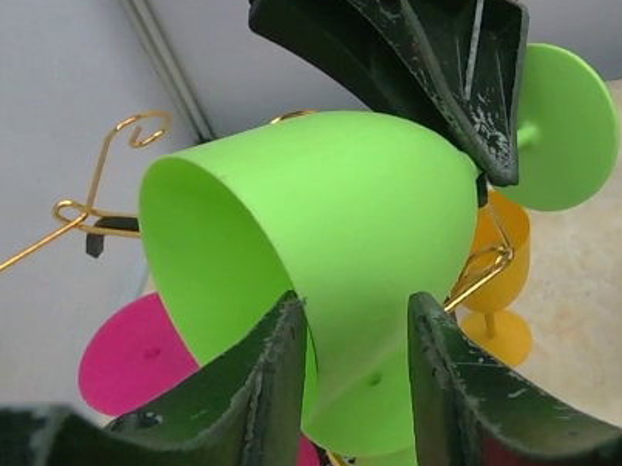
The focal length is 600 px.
(1) Estimate the distance that separates the surface at [110, 122] and the surface at [428, 230]. Report lengths in cm.
Solution: The segment joining the surface at [110, 122] and the surface at [428, 230] has a length of 71.4 centimeters.
(2) Distance, the surface at [318, 158] to the surface at [47, 54], in cm?
Solution: The distance from the surface at [318, 158] to the surface at [47, 54] is 64.9 centimeters.
(3) I want to know how far the surface at [110, 122] is from the camera. Report lengths in cm.
Solution: The camera is separated from the surface at [110, 122] by 80.7 centimeters.
